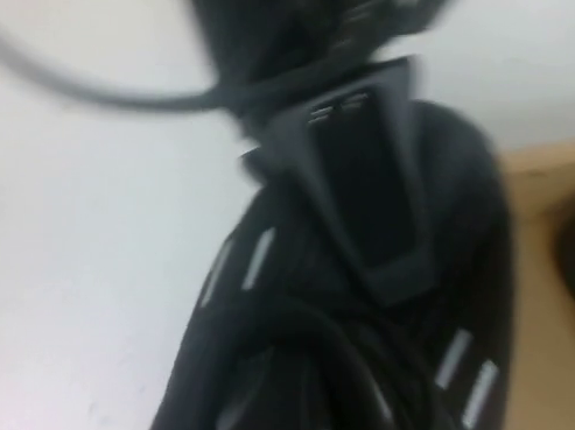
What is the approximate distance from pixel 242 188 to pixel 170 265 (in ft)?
0.277

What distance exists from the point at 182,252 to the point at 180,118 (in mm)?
112

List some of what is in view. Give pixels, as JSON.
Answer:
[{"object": "held shoe", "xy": [325, 396]}]

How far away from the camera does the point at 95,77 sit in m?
0.530

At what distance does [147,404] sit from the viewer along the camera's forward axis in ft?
1.426

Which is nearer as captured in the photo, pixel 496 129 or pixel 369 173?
pixel 369 173

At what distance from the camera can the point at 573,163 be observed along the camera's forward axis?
0.458 meters

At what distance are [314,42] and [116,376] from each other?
0.299 meters

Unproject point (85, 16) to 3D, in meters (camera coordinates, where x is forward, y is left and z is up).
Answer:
(0.553, 0.158, 0.155)

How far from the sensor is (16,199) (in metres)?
0.469

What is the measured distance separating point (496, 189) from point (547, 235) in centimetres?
33.9

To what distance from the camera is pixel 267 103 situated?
226 millimetres

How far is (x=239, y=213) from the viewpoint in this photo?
0.514m

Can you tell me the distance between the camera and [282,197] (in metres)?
0.230

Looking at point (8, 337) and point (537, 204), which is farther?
point (537, 204)

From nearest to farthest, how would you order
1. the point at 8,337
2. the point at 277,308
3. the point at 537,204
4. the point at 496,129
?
1. the point at 277,308
2. the point at 8,337
3. the point at 537,204
4. the point at 496,129

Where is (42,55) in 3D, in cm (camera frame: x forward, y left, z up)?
(52.5, 18.3, 11.9)

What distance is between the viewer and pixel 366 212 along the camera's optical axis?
0.744 feet
